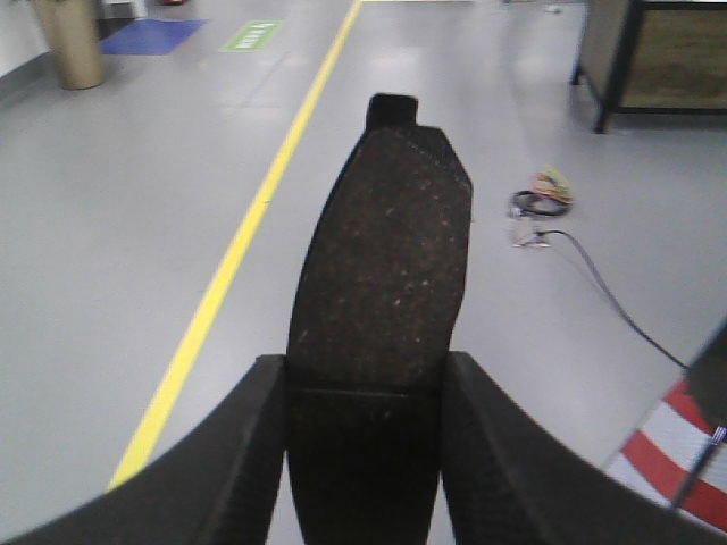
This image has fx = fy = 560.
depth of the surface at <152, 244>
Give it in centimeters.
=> 192.8cm
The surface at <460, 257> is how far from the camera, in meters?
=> 0.119m
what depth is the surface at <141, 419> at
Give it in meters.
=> 1.342m
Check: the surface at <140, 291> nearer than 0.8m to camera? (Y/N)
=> N
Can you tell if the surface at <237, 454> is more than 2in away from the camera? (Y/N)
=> Y
